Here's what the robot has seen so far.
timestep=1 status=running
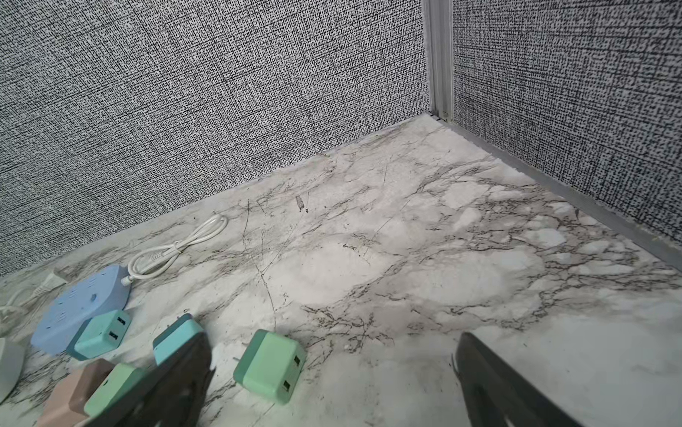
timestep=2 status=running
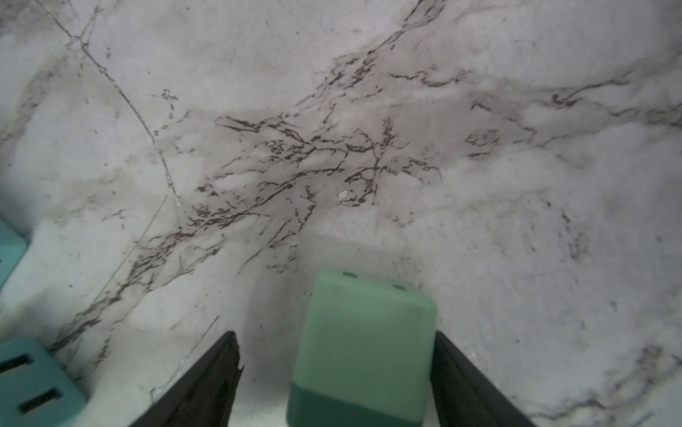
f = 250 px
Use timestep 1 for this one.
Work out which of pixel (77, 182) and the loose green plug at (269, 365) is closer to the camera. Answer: loose green plug at (269, 365)
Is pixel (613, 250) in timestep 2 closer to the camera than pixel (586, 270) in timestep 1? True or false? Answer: True
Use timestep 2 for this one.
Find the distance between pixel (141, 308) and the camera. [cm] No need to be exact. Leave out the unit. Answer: 11
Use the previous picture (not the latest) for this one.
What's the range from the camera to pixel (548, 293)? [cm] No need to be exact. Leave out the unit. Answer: 21
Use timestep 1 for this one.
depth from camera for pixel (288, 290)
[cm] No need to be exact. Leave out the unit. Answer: 29
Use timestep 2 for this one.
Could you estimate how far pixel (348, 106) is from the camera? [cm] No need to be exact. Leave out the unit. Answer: 11
